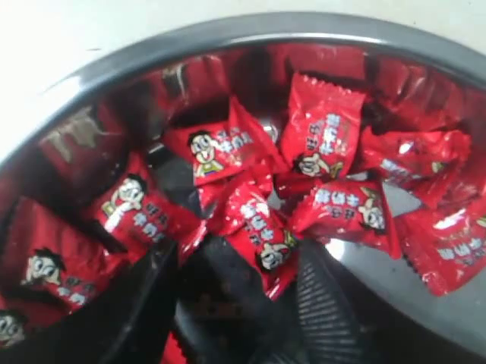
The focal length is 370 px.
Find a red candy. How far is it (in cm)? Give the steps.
Position in the image: (346, 210)
Edge pixels: (344, 239), (359, 181)
Apparent span = sqrt((359 - 344)^2 + (239 - 181)^2) = 60 px
Physical span ≈ 1.9 cm
Distance = focal length * physical span / apparent span = 370 * 1.9 / 60 = 11.7 cm
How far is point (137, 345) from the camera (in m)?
0.075
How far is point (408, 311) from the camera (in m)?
0.132
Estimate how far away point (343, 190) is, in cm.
11.9
